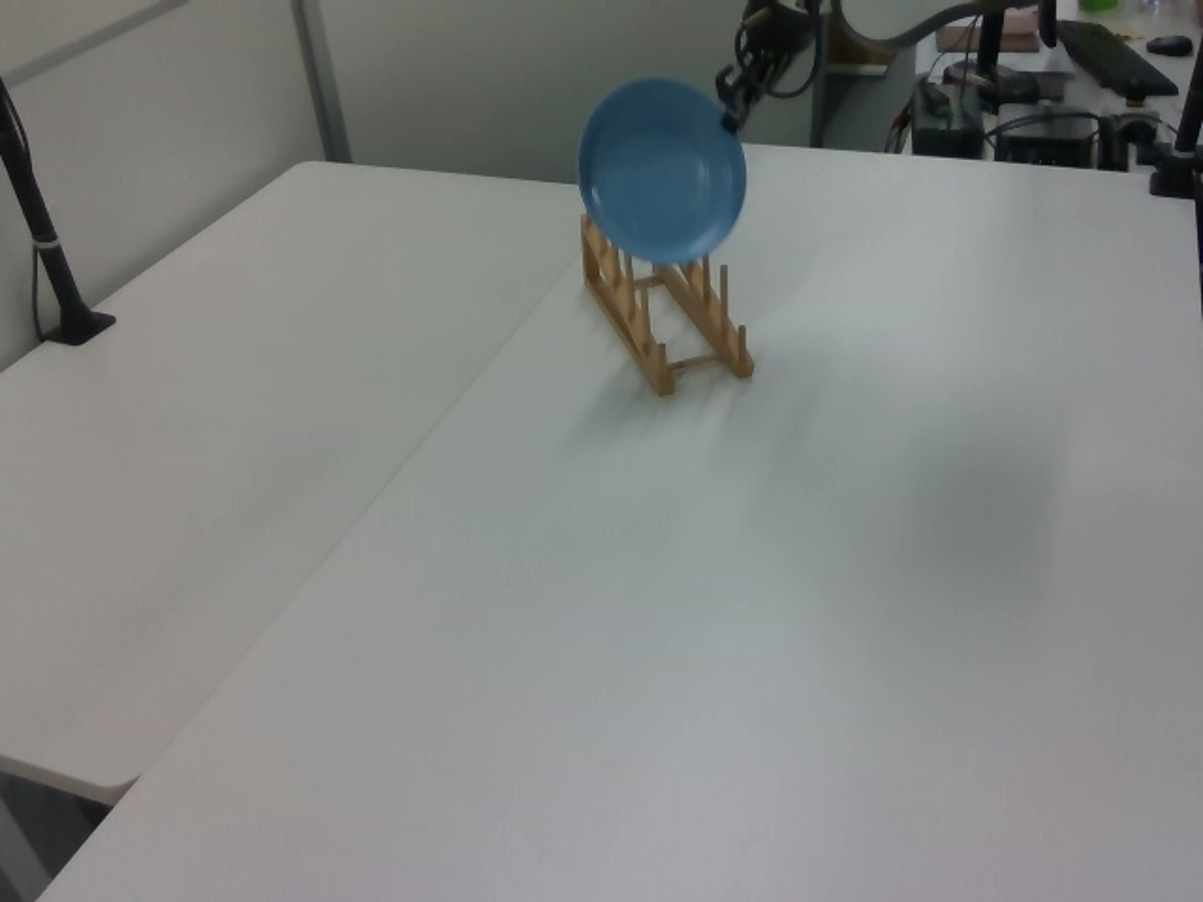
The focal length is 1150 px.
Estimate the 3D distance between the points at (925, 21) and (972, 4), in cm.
3.9
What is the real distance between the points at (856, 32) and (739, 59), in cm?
19.7
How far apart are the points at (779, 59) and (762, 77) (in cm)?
2.8
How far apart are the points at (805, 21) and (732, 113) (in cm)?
14.9
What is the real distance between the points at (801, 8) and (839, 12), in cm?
11.6
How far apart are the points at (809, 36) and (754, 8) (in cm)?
6.1
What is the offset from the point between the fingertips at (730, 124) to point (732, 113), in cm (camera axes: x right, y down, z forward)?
-0.1, -0.4, -3.0
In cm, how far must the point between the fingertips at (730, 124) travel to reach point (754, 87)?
7.6
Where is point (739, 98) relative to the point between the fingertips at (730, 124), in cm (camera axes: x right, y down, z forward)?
0.0, -0.4, -8.2
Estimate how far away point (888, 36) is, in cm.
96.1
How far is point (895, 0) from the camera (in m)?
0.94
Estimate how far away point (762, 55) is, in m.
1.14
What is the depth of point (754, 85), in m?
1.20
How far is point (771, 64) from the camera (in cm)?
116.1
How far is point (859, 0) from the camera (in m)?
0.95
